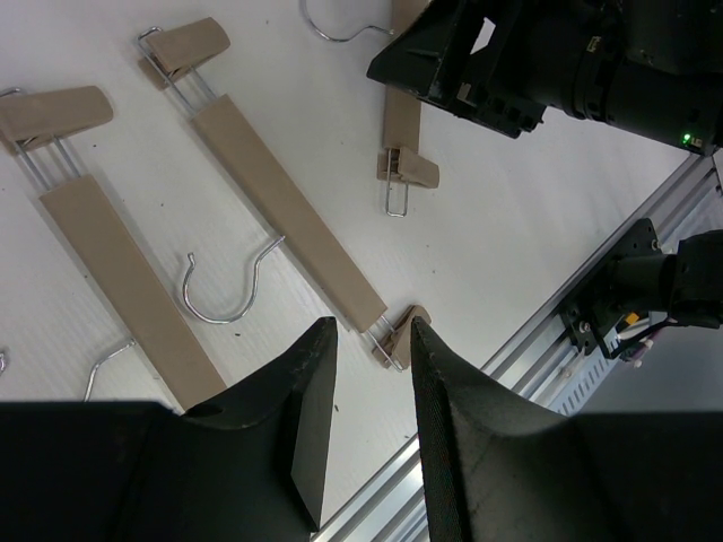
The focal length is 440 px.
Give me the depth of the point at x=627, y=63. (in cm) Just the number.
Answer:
20
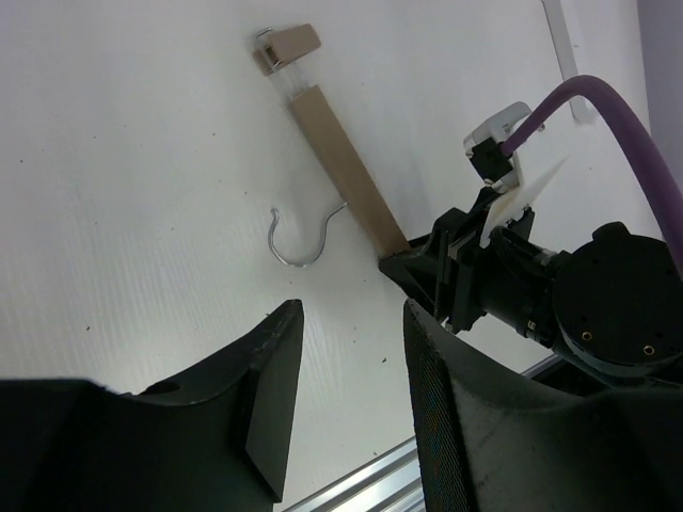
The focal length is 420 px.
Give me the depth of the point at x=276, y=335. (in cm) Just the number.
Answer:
11
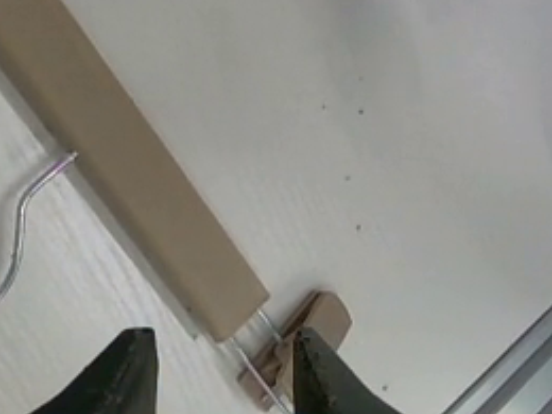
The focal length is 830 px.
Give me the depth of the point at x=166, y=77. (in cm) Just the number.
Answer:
32
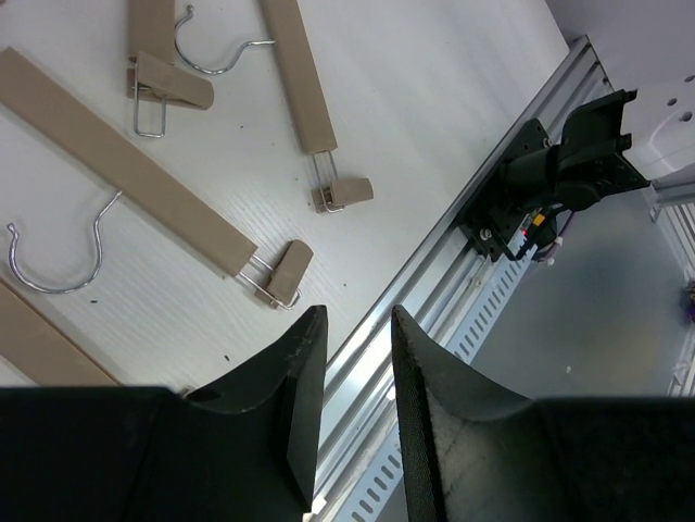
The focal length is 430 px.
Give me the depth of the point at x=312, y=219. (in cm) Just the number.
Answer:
36
